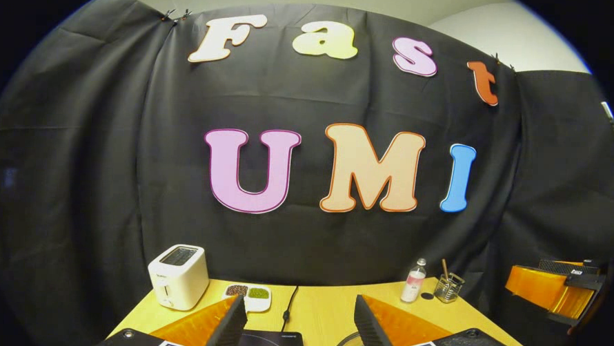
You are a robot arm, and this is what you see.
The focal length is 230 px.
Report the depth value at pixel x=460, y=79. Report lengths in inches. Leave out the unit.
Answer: 26.7
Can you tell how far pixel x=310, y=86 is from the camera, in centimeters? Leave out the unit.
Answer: 64.8
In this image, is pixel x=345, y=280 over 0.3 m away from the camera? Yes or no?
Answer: Yes.
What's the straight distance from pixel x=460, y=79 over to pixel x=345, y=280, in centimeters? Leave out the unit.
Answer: 101.5
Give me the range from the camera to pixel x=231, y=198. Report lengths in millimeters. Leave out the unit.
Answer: 637
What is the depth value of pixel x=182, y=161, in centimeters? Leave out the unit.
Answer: 62.4
